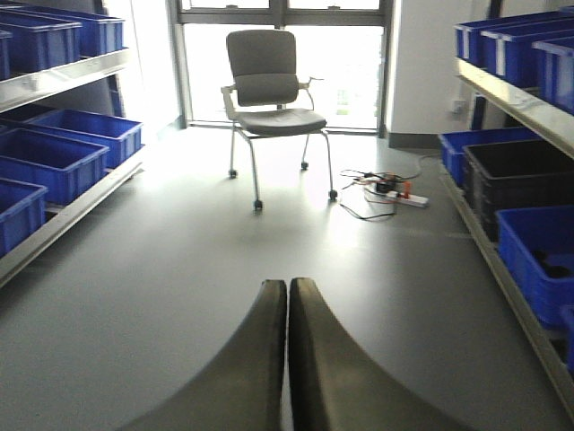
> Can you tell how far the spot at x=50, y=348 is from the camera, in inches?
Roughly 57.0 inches.
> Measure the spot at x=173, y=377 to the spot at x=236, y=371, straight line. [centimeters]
approx 140.2 centimeters
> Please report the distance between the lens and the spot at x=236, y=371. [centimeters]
I'd say 7.5 centimeters.
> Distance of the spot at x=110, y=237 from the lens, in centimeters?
The depth is 211.2 centimeters.
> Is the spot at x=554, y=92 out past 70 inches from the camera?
no
